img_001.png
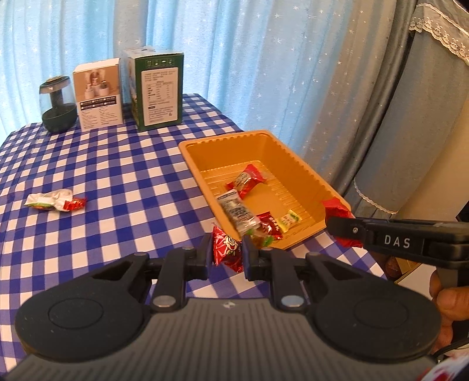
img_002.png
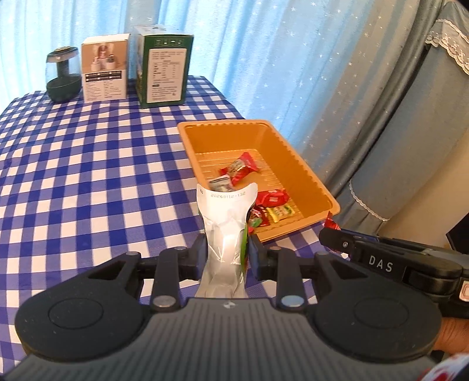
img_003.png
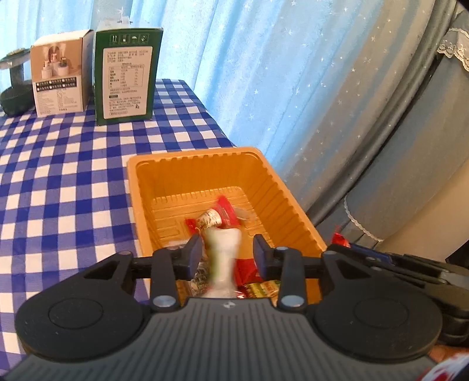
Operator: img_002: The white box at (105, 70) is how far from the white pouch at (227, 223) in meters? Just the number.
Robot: 0.58
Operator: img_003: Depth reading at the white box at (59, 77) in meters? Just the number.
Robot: 0.33
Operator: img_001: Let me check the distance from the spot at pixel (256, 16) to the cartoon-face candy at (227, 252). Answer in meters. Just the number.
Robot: 0.88
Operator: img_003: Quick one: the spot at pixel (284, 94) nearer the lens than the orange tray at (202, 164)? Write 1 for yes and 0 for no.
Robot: 0
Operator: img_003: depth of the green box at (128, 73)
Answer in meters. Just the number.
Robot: 0.34
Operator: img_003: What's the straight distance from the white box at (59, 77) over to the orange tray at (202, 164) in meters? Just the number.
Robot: 0.39
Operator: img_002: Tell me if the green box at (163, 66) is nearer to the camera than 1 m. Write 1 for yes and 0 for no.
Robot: 1
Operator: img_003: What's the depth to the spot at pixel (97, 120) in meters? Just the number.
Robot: 0.38
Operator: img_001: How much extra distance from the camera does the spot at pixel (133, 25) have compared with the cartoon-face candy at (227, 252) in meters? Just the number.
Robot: 0.41
